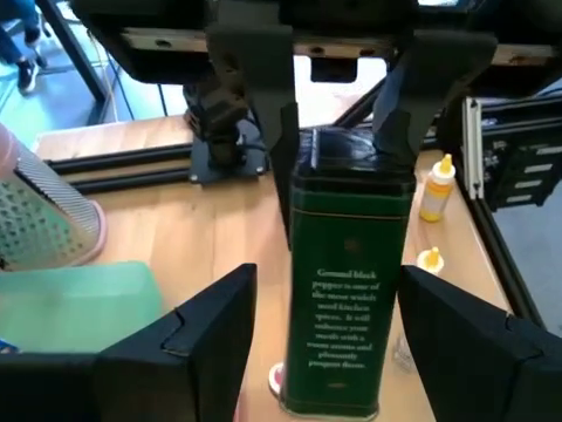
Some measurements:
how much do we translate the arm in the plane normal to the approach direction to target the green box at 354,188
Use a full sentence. Aligning the claw with the green box at 354,188 in the tool frame takes 0.5cm right and 3.0cm up.
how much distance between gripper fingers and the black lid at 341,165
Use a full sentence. Measured at the fingertips, my distance to the black lid at 341,165 is 3.4cm.
